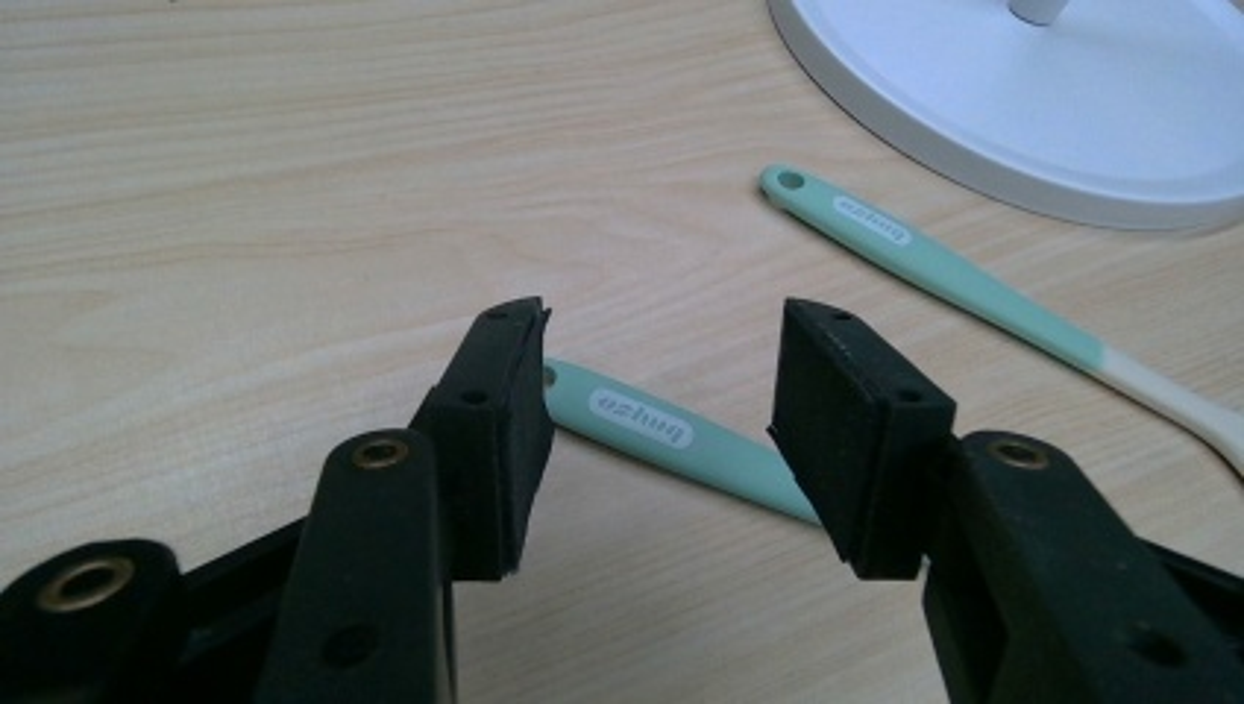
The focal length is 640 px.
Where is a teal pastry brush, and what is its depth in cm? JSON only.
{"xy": [667, 432], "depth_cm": 14.2}
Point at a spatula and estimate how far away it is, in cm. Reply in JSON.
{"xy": [940, 271], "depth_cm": 17.8}
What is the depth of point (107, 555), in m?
0.060
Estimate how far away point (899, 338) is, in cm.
17.3
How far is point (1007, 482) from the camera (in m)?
0.068
